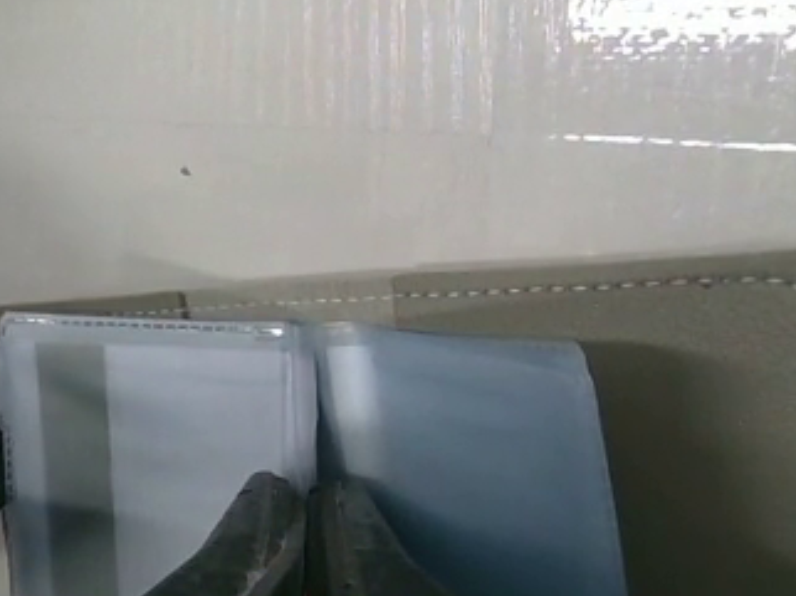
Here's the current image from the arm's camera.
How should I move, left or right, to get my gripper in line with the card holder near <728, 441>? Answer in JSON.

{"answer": "right"}

